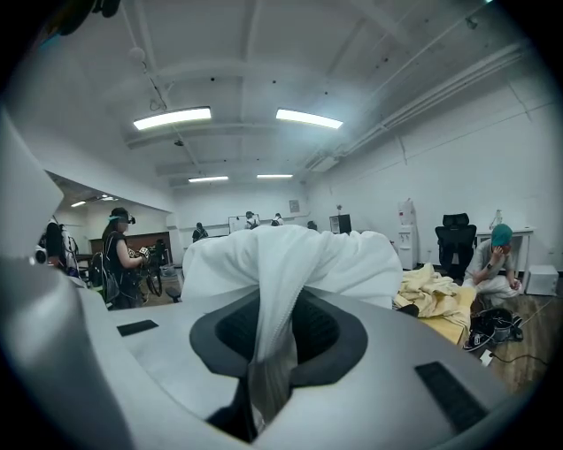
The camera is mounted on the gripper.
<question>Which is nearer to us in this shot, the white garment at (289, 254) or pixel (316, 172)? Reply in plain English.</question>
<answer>The white garment at (289, 254) is closest.</answer>
